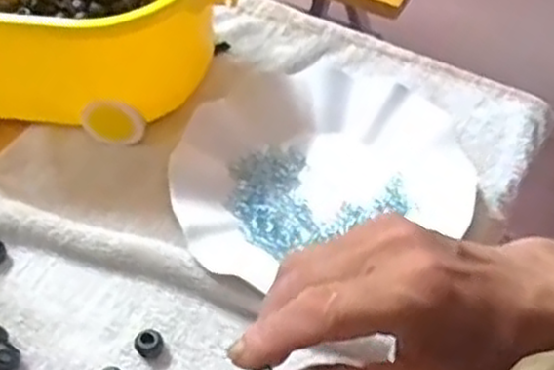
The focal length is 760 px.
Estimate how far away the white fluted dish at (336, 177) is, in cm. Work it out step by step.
Edges: (172, 208), (454, 129)
Real span ≈ 18.4 cm
Apparent span = √((454 - 172)² + (208 - 129)²) = 293 px
Distance = focal length · real span / apparent span = 760 · 18.4 / 293 = 47.7 cm
